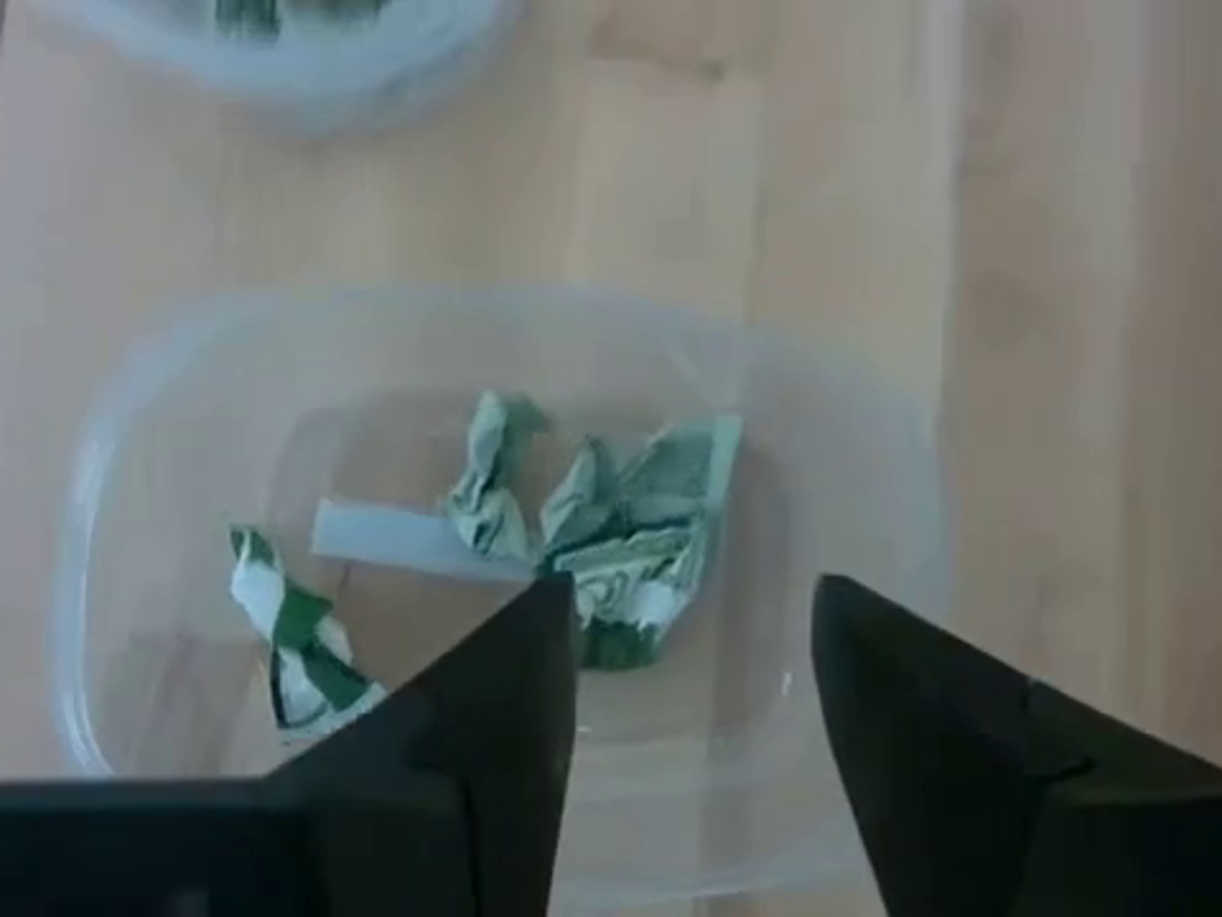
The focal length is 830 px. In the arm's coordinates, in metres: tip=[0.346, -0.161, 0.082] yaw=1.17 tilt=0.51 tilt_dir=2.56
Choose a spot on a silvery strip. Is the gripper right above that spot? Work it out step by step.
Silvery strip: at (413, 538)
Where the gripper would land: (634, 606)
Gap right in the picture ≈ -0.050 m
Gap up in the picture ≈ 0.016 m
Picture right, in the arm's axes = (cos(yaw), sin(yaw)) = (cos(1.17), sin(1.17)) = (0.390, 0.921)
Picture up, in the arm's axes = (-sin(yaw), cos(yaw)) = (-0.921, 0.390)
Move = gap right × picture right + gap up × picture up = -0.050 × (0.390, 0.921) + 0.016 × (-0.921, 0.390) = (-0.034, -0.040) m
Goal = tip + move = (0.346, -0.161) + (-0.034, -0.040) = (0.312, -0.201) m
Distance to move = √((-0.034)² + (-0.040)²) = 0.052 m
Lined up (within 0.02 m)? 0.052 ≥ 0.02, so no
